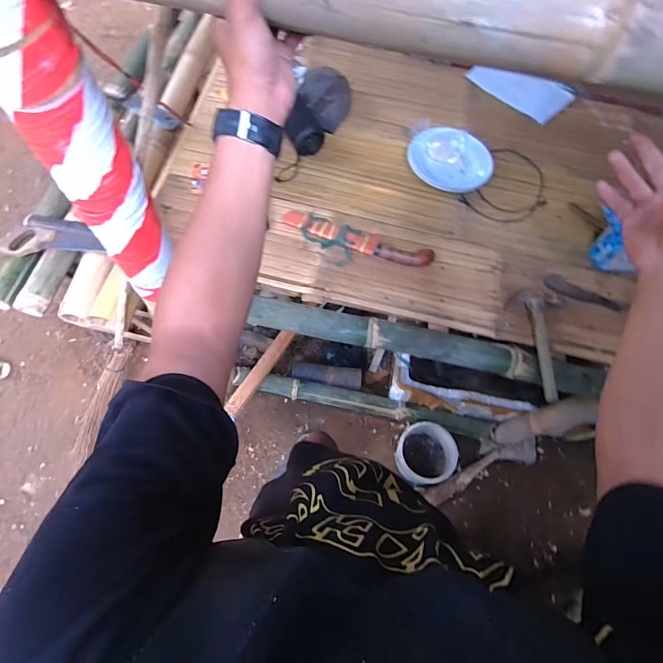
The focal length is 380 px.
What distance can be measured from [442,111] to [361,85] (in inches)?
11.59

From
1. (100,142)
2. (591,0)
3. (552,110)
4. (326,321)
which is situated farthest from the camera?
(552,110)

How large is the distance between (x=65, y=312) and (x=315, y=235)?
713 mm

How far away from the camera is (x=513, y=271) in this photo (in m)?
0.975

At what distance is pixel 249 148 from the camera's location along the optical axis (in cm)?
35.4

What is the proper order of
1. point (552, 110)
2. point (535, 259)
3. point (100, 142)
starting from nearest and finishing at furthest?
point (100, 142) → point (535, 259) → point (552, 110)

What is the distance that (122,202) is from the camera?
0.601 meters

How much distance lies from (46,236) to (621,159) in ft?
4.236

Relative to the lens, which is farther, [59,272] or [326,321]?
[59,272]

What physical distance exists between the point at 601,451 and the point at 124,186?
72.5 cm

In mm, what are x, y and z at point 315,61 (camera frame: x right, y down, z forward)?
(-57, -928, 1314)

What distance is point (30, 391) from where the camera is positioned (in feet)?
5.141

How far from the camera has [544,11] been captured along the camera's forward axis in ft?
0.961

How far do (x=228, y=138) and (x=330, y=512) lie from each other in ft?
1.134

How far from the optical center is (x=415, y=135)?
1.068 meters

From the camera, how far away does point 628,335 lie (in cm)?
41.6

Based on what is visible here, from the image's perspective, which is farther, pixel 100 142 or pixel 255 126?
pixel 100 142

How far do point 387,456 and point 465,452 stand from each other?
0.341 meters

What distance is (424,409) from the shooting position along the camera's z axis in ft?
4.592

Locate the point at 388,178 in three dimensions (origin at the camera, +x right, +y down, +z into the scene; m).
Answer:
(0.161, -0.428, 1.070)

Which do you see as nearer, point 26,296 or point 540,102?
point 26,296

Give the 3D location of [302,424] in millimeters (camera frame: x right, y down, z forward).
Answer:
(-112, 365, 1493)

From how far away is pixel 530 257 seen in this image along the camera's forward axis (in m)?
1.006
